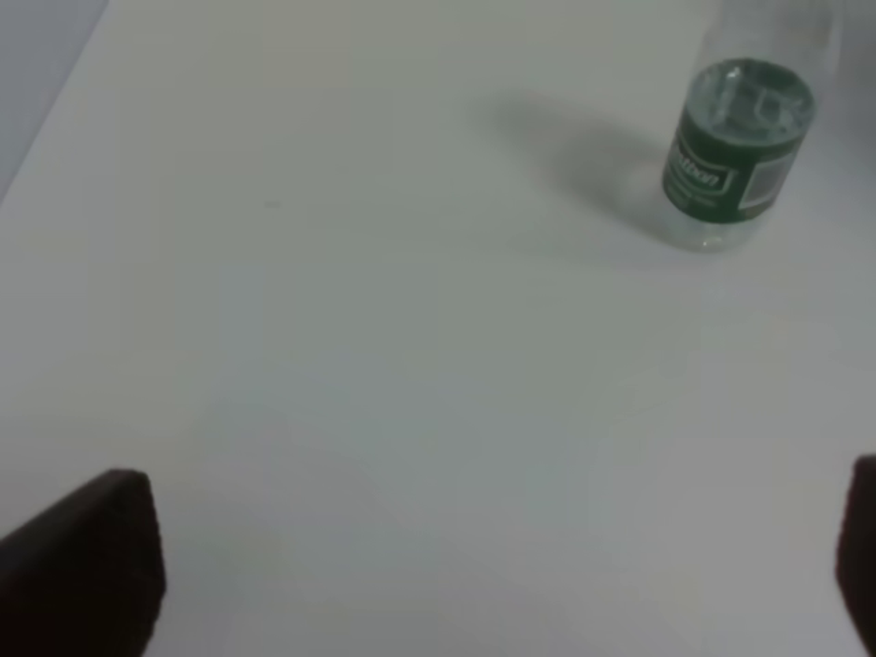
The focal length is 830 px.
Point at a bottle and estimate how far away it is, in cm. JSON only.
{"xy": [768, 62], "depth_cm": 36.8}
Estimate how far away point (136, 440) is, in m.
0.394
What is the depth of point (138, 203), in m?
0.485
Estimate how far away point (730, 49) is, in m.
0.374
